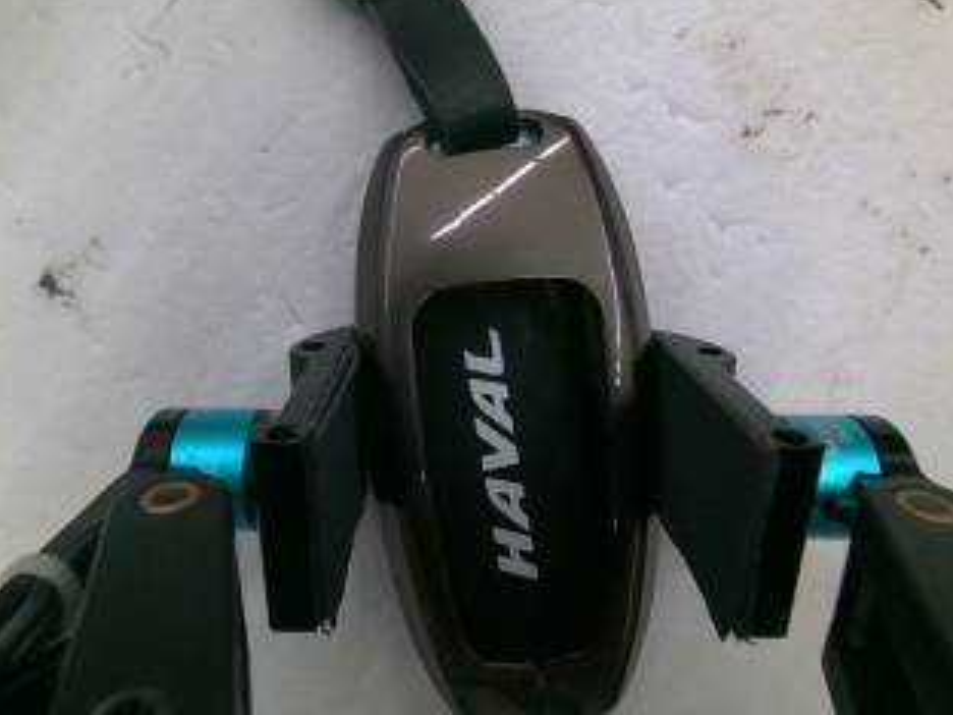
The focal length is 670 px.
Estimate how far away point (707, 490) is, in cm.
7.3
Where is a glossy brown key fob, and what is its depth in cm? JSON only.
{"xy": [502, 426], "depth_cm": 8.2}
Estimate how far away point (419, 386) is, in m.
0.08
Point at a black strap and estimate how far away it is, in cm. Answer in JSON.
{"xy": [450, 56], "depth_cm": 8.5}
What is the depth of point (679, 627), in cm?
11.1
